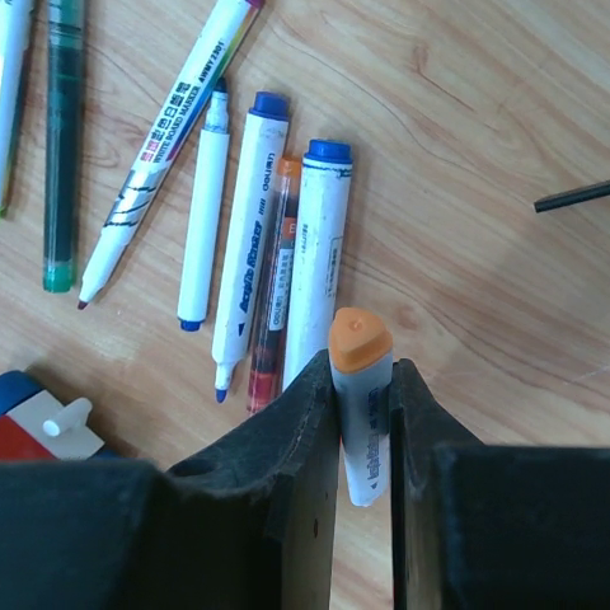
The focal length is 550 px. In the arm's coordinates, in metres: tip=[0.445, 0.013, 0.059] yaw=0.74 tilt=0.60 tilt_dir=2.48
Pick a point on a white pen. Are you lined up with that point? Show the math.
White pen: pixel (211, 164)
Spot straight below the gripper: (386, 318)
Gap right in the image ~ -0.056 m
Gap up in the image ~ 0.053 m
Image right, in the arm's axes = (cos(yaw), sin(yaw)) = (cos(0.74), sin(0.74)) = (0.738, 0.674)
Image up, in the arm's axes = (-sin(yaw), cos(yaw)) = (-0.674, 0.738)
Move = gap right * image right + gap up * image up = -0.056 * (0.738, 0.674) + 0.053 * (-0.674, 0.738) = (-0.077, 0.001) m
New position = tip + move = (0.445, 0.013) + (-0.077, 0.001) = (0.368, 0.014) m
Length of the move = sqrt((-0.077)**2 + 0.001**2) = 0.077 m
Lined up (within 0.02 m)? 0.077 >= 0.02, so no
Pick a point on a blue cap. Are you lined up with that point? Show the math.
Blue cap: pixel (331, 151)
Spot straight below the gripper: (386, 318)
Gap right in the image ~ -0.014 m
Gap up in the image ~ 0.056 m
Image right, in the arm's axes = (cos(yaw), sin(yaw)) = (cos(0.74), sin(0.74)) = (0.738, 0.674)
Image up, in the arm's axes = (-sin(yaw), cos(yaw)) = (-0.674, 0.738)
Move = gap right * image right + gap up * image up = -0.014 * (0.738, 0.674) + 0.056 * (-0.674, 0.738) = (-0.048, 0.032) m
New position = tip + move = (0.445, 0.013) + (-0.048, 0.032) = (0.397, 0.045) m
Length of the move = sqrt((-0.048)**2 + 0.032**2) = 0.058 m
Lined up (within 0.02 m)? 0.058 >= 0.02, so no
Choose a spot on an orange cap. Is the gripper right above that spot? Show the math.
Orange cap: pixel (360, 339)
Spot straight below the gripper: (386, 318)
Gap right in the image ~ 0.005 m (measured parallel to the ground, though from here the point appears left of the landing spot)
Gap up in the image ~ 0.020 m (measured parallel to the ground, though from here the point appears below the landing spot)
Image right, in the arm's axes = (cos(yaw), sin(yaw)) = (cos(0.74), sin(0.74)) = (0.738, 0.674)
Image up, in the arm's axes = (-sin(yaw), cos(yaw)) = (-0.674, 0.738)
Move = gap right * image right + gap up * image up = 0.005 * (0.738, 0.674) + 0.020 * (-0.674, 0.738) = (-0.010, 0.018) m
New position = tip + move = (0.445, 0.013) + (-0.010, 0.018) = (0.435, 0.031) m
Length of the move = sqrt((-0.010)**2 + 0.018**2) = 0.021 m
Lined up (within 0.02 m)? 0.021 >= 0.02, so no
